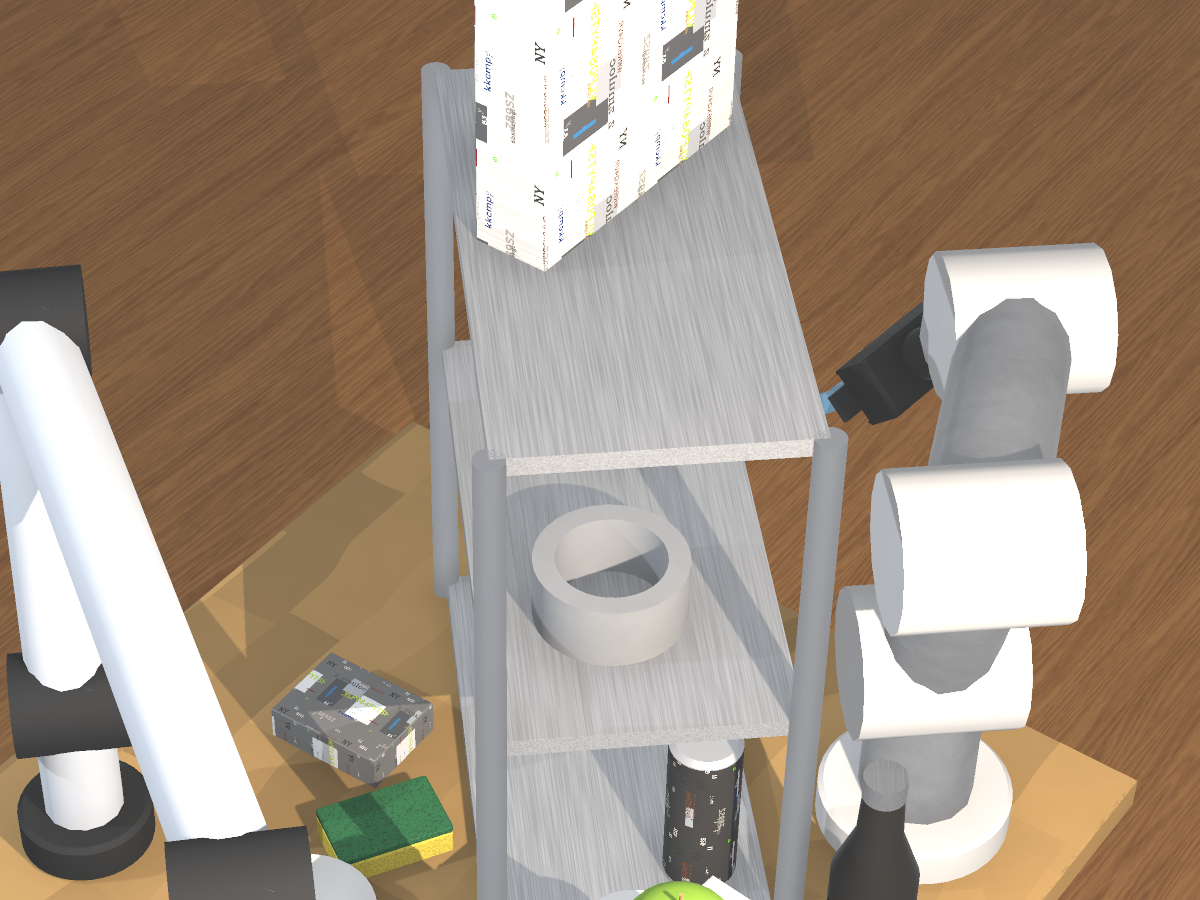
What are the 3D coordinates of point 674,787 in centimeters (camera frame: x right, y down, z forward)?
(5.2, 23.5, 207.0)

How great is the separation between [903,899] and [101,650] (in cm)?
56.1

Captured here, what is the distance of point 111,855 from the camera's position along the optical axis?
2.13 meters

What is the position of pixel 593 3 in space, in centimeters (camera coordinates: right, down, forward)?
(-0.4, -27.0, 179.6)

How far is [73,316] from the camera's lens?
1933 millimetres

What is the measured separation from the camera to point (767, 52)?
4.13 meters

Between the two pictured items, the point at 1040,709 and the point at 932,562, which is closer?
the point at 932,562

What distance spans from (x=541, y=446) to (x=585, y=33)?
25.6cm

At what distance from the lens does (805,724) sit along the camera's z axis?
191.4 cm

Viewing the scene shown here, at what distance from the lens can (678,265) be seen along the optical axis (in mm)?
1892

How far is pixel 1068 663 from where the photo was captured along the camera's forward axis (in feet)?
10.60

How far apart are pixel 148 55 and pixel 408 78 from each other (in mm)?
364

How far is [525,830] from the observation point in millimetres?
2170

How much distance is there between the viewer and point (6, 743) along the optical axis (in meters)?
3.11

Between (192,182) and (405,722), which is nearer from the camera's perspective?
(405,722)

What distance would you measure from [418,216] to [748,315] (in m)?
2.01

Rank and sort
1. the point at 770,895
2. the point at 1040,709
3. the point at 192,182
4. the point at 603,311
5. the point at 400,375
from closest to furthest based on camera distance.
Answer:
the point at 603,311, the point at 770,895, the point at 1040,709, the point at 400,375, the point at 192,182
